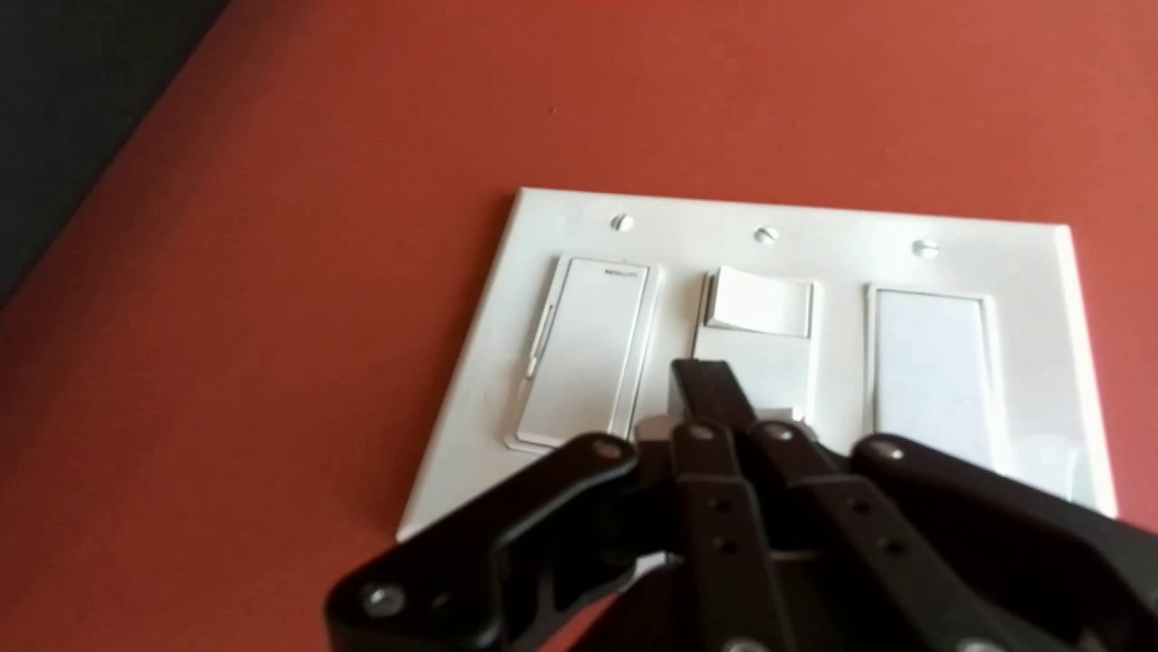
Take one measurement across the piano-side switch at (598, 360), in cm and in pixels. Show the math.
True size ≈ 3.1 cm
Opposite edges: (532, 346), (641, 369)
Size in pixels = √((641 - 532)² + (369 - 346)²) = 111 px
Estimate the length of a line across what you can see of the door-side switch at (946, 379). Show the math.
True size ≈ 3.1 cm
Opposite edges: (869, 379), (999, 379)
Size in pixels = 999 - 869 = 130 px
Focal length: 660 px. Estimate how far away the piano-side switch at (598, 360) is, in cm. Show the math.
Distance from the camera = focal length · true size / size in pixels = 660 · 3.1 / 111 = 18.4 cm
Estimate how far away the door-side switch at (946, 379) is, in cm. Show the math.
Distance from the camera = focal length · true size / size in pixels = 660 · 3.1 / 130 = 15.7 cm
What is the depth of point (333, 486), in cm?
18.6
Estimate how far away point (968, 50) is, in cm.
22.9
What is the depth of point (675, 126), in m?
0.23
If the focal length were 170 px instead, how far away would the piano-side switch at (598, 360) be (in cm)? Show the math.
Distance from the camera = focal length · true size / size in pixels = 170 · 3.1 / 111 = 4.7 cm
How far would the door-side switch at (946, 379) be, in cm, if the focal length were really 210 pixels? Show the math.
Distance from the camera = focal length · true size / size in pixels = 210 · 3.1 / 130 = 5.0 cm
